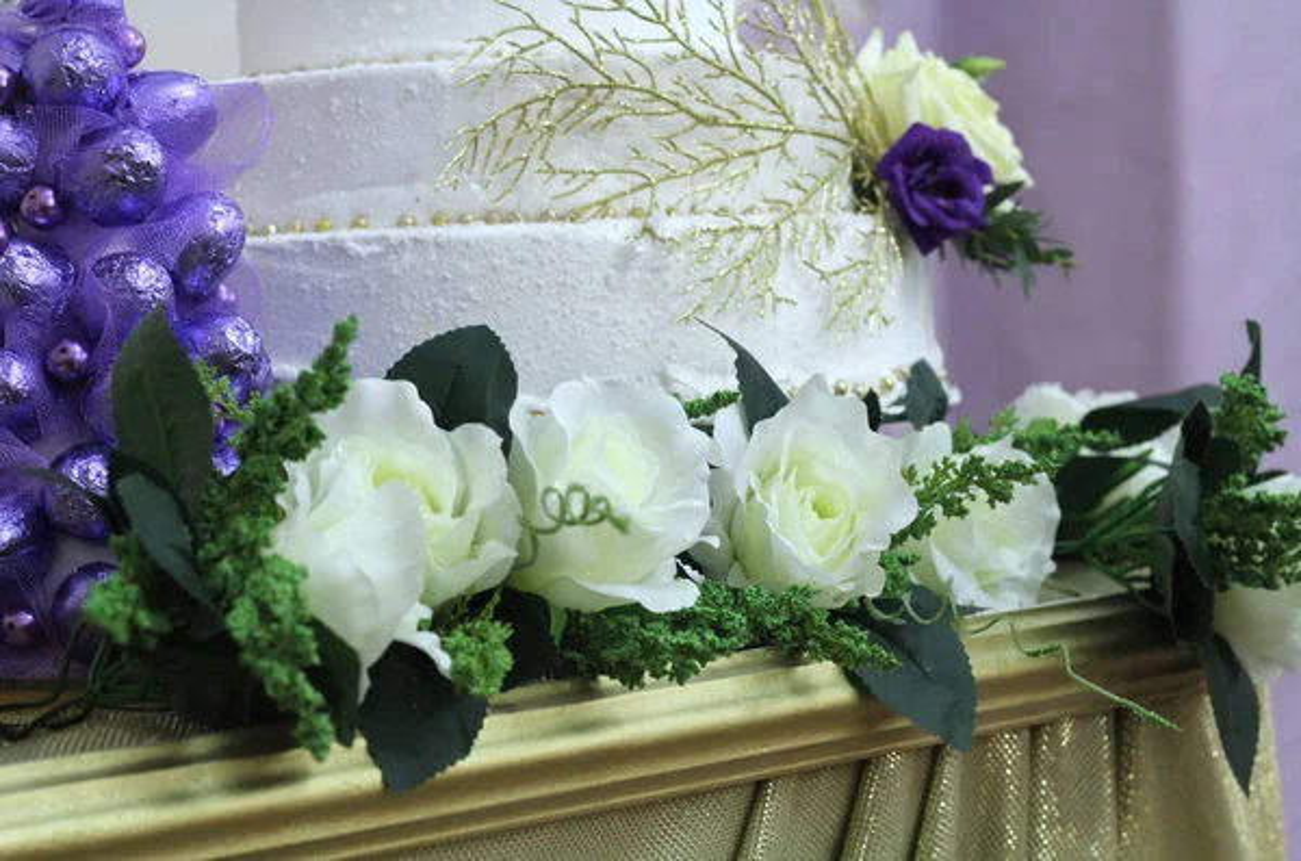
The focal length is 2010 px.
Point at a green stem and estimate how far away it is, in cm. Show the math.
Position in the image: (1085, 682)
Opposite edges: (1005, 617), (1180, 729)
Span in pixels = √((1180 − 1005)² + (729 − 617)²) = 208 px
Actual span ≈ 7.8 cm
Depth = focal length × actual span ÷ span in pixels = 2010 × 7.8 ÷ 208 = 75.4 cm
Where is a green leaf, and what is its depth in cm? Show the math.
Position in the image: (163, 408)
Opposite edges: (139, 324), (191, 512)
Span in pixels = √((191 − 139)² + (512 − 324)²) = 195 px
Actual span ≈ 5.9 cm
Depth = focal length × actual span ÷ span in pixels = 2010 × 5.9 ÷ 195 = 60.8 cm
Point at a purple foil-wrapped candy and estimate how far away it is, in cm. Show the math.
Position in the image: (204, 241)
Opposite edges: (198, 298), (211, 194)
Span in pixels = √((211 − 198)² + (298 − 194)²) = 105 px
Actual span ≈ 3.9 cm
Depth = focal length × actual span ÷ span in pixels = 2010 × 3.9 ÷ 105 = 74.7 cm
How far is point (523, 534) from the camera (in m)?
0.638
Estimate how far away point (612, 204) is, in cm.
85.1
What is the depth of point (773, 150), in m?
0.885
